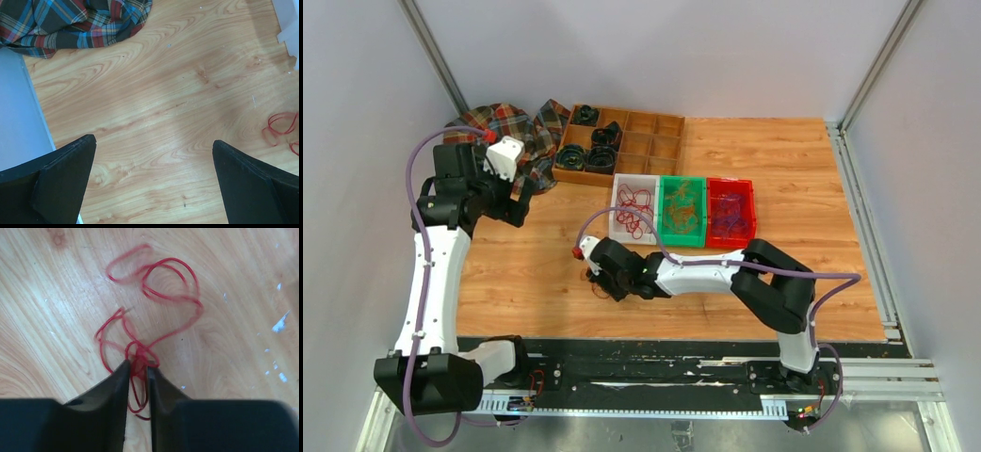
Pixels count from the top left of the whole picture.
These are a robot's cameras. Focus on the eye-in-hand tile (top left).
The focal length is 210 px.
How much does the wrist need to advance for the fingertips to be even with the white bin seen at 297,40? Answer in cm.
18cm

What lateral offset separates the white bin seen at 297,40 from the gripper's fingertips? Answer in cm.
Right: 20cm

